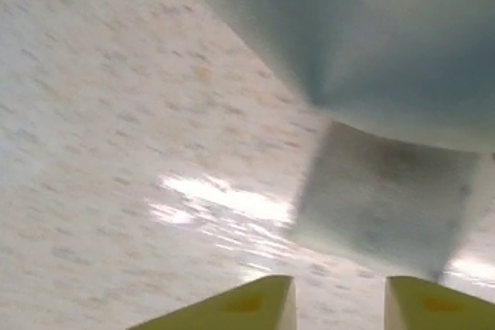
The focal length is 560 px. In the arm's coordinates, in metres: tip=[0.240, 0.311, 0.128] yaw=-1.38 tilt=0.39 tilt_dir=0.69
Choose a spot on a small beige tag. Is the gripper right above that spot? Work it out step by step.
Small beige tag: at (384, 202)
Where the gripper would land: (384, 192)
Error right in the image ≈ 0.000 m
Error up in the image ≈ -0.003 m
Image right, in the arm's axes = (cos(yaw), sin(yaw)) = (cos(-1.38), sin(-1.38)) = (0.190, -0.982)
Image up, in the arm's axes = (-sin(yaw), cos(yaw)) = (0.982, 0.190)
Move = error right × image right + error up × image up = 0.000 × (0.190, -0.982) + (-0.003) × (0.982, 0.190) = (-0.003, -0.001) m
Goal = tip + move = (0.240, 0.311) + (-0.003, -0.001) = (0.237, 0.310) m
Distance to move = √((-0.003)² + (-0.001)²) = 0.003 m
Lined up (within 0.02 m)? 0.003 < 0.02, so yes
